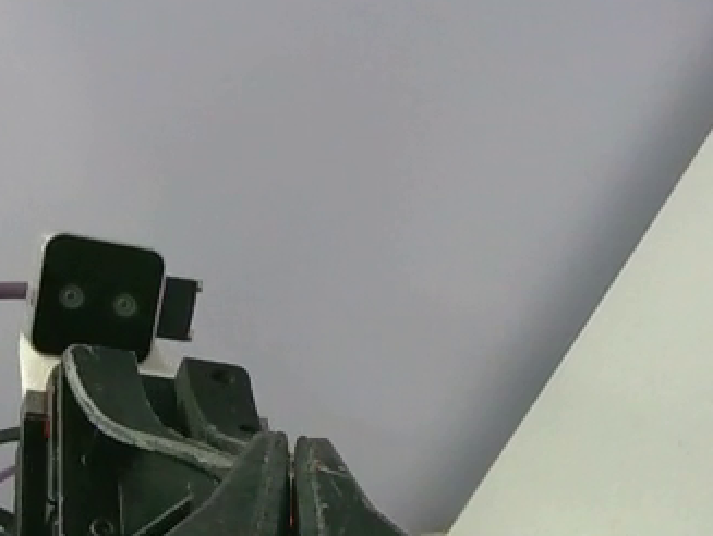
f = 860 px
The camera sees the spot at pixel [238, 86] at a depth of 29.9 in.
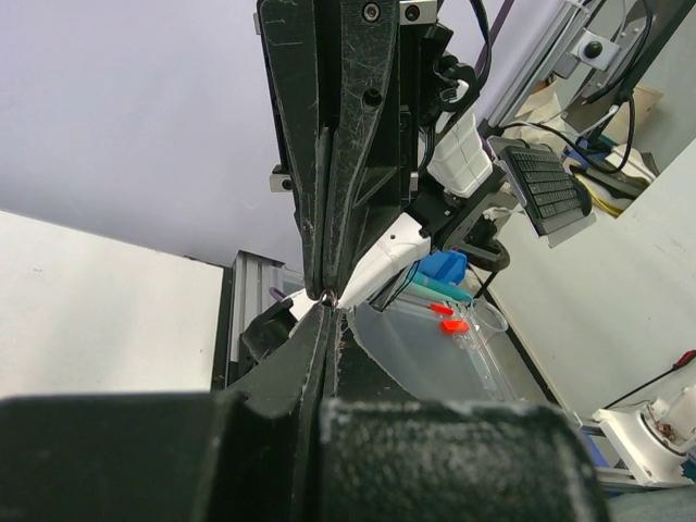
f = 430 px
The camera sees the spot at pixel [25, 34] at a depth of 21.6 in.
